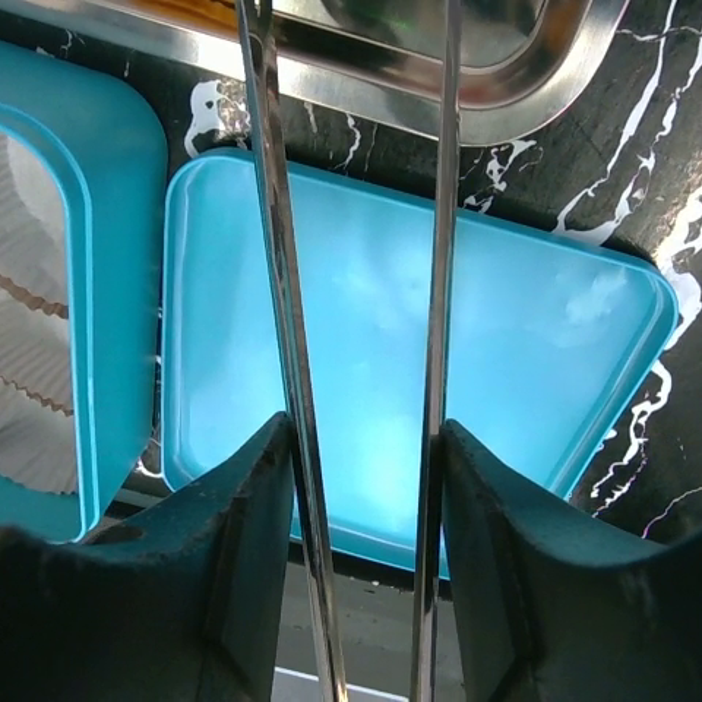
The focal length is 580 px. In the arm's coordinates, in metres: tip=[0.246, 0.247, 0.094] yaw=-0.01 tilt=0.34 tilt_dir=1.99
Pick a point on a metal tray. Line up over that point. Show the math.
Metal tray: at (357, 59)
Spot straight below the gripper: (401, 292)
Offset right in the picture ≈ -0.014 m
Offset up in the picture ≈ 0.081 m
Picture right, in the arm's axes = (cos(yaw), sin(yaw)) = (cos(-0.01), sin(-0.01)) = (1.000, -0.010)
Picture up, in the arm's axes = (-sin(yaw), cos(yaw)) = (0.010, 1.000)
Move = offset right × picture right + offset up × picture up = -0.014 × (1.000, -0.010) + 0.081 × (0.010, 1.000) = (-0.013, 0.081) m
New position = tip + move = (0.246, 0.247) + (-0.013, 0.081) = (0.233, 0.328) m
Distance to move = √((-0.013)² + 0.081²) = 0.082 m
Already lined up (within 0.02 m)? 0.082 ≥ 0.02, so no
